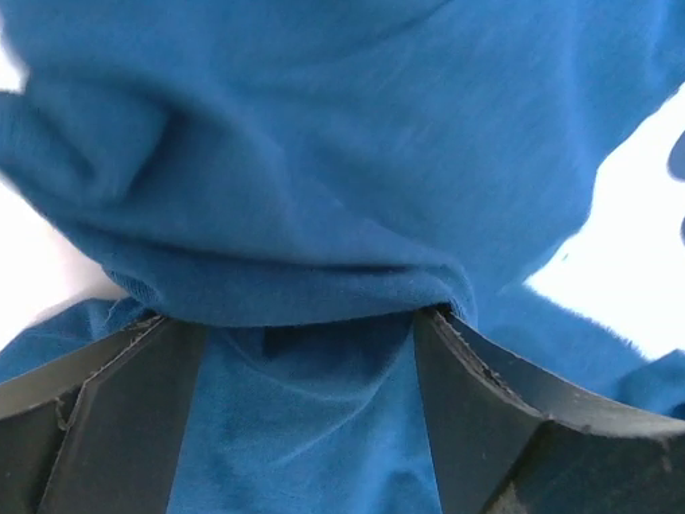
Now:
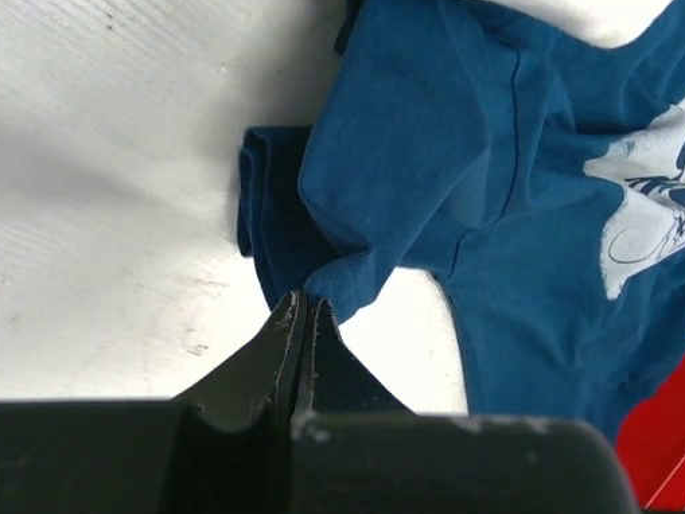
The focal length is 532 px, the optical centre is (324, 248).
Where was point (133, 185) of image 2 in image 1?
out of view
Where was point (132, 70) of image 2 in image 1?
out of view
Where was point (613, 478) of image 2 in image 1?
on the gripper
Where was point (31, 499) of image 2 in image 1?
on the gripper
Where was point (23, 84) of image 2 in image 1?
out of view
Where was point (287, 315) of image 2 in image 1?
on the gripper
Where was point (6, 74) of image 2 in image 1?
out of view
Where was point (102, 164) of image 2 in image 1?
out of view
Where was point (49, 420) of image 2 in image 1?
on the gripper
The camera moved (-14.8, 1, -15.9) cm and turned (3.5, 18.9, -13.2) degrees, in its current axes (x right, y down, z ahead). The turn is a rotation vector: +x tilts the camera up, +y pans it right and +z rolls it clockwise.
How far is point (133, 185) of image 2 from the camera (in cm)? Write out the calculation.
In image 1: out of view, so can't triangulate
Depth by eye ≈ 18.2 cm
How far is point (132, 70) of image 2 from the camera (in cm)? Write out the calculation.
In image 1: out of view, so can't triangulate
Depth by eye ≈ 16.5 cm
